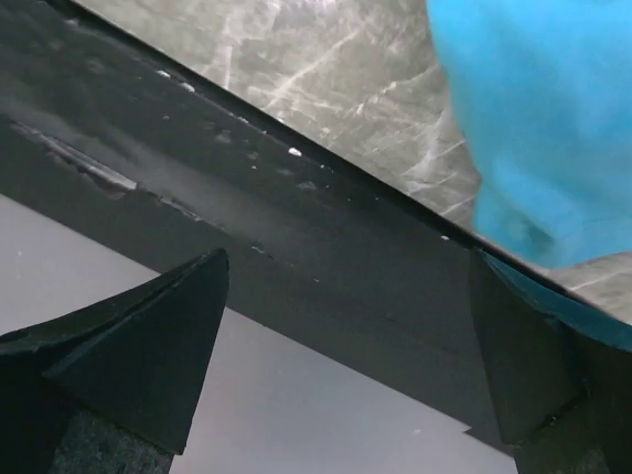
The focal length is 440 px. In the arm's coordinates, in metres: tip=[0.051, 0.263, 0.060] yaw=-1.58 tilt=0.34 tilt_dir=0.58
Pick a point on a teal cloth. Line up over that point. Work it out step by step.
Teal cloth: pixel (569, 44)
Where the gripper would land: (374, 181)
Error right in the picture: about 0.063 m
Error up in the picture: about 0.065 m
Picture right, in the arm's axes = (cos(yaw), sin(yaw)) = (cos(-1.58), sin(-1.58)) = (-0.009, -1.000)
Picture up, in the arm's axes = (-sin(yaw), cos(yaw)) = (1.000, -0.009)
Move = error right * picture right + error up * picture up = 0.063 * (-0.009, -1.000) + 0.065 * (1.000, -0.009) = (0.064, -0.064) m
Goal = tip + move = (0.051, 0.263) + (0.064, -0.064) = (0.115, 0.199) m
Length of the move = sqrt(0.064^2 + (-0.064)^2) = 0.091 m
Lined up before the move (within 0.02 m)? 0.091 >= 0.02, so no
